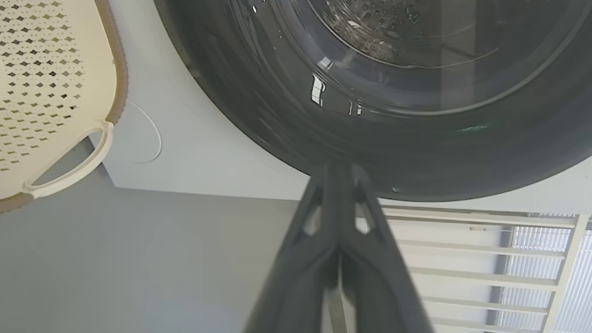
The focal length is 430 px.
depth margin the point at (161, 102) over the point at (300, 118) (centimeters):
8
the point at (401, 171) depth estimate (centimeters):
44
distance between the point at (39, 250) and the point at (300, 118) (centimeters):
36
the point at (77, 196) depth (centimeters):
60
